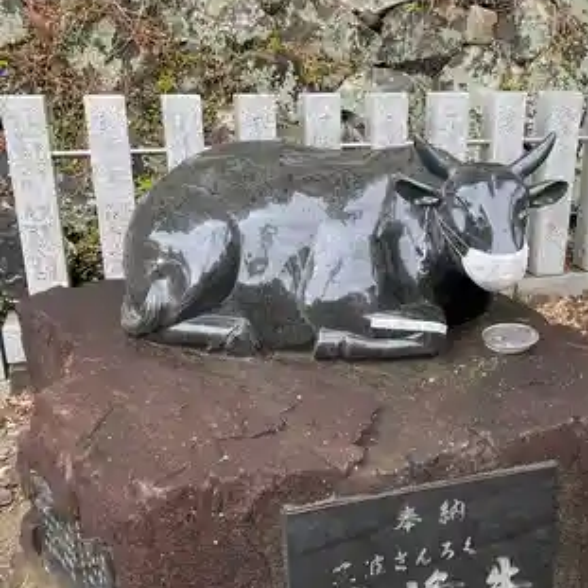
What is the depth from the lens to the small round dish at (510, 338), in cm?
284.7
